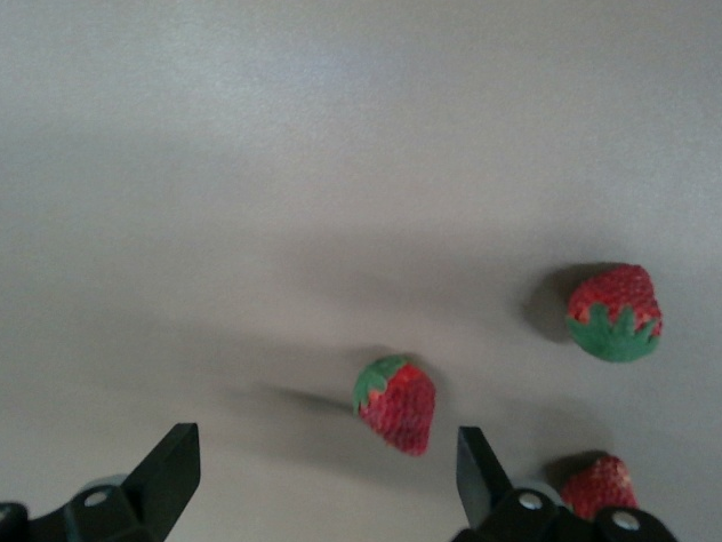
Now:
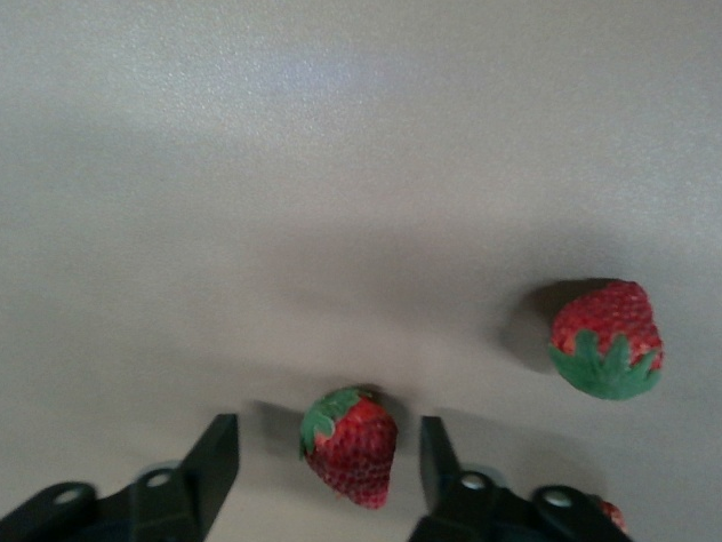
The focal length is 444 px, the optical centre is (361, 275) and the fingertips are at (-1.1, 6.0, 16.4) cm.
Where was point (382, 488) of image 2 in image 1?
[424, 437]
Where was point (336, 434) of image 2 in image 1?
[388, 390]
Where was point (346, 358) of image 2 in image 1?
[387, 332]
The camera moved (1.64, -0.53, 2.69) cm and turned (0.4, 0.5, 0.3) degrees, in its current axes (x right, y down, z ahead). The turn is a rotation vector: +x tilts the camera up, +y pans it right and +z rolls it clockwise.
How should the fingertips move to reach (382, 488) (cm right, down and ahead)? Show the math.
Same point in image 1: (424, 437)
Lens distortion: small
Corrected for the turn = (424, 437) rotated by (-0.4, -0.5, -0.3) degrees = (421, 440)
Parallax in y = 440 − 488 = -48 px
Pixels from centre = 440 − 275 = 165 px
Depth = (focal length × move down − pixels from centre × move ahead) / parallax = (444 × (-0.53) − 165 × 2.69) / (-48) = (-235.32 − 443.85) / (-48) = -679.17 / (-48) = 14.1 cm
Right of the camera = (x − centre x) × depth / focal length = (382 − 361) × 14.1 / 444 = 0.7 cm
Down from the camera = (y − centre y) × depth / focal length = (488 − 275) × 14.1 / 444 = 6.8 cm
From the fingertips = (right, down, depth) − fingertips = (0.7, 6.8, 14.1) − (-1.1, 6.0, 16.4) = (1.8, 0.8, -2.3) cm
Between the fingers? yes
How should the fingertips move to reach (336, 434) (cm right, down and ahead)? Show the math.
Same point in image 1: (388, 390)
Lens distortion: small
Corrected for the turn = (388, 390) rotated by (-0.4, -0.5, -0.3) degrees = (385, 393)
Parallax in x = 385 − 336 = 49 px
Pixels from centre = 385 − 361 = 24 px
Depth = (focal length × move right − pixels from centre × move ahead) / parallax = (444 × 1.64 − 24 × 2.69) / 49 = (728.16 − 64.56) / 49 = 663.6 / 49 = 13.5 cm
Right of the camera = (x − centre x) × depth / focal length = (336 − 361) × 13.5 / 444 = -0.8 cm
Down from the camera = (y − centre y) × depth / focal length = (434 − 275) × 13.5 / 444 = 4.8 cm
From the fingertips = (right, down, depth) − fingertips = (-0.8, 4.8, 13.5) − (-1.1, 6.0, 16.4) = (0.3, -1.2, -2.9) cm
Between the fingers? maybe
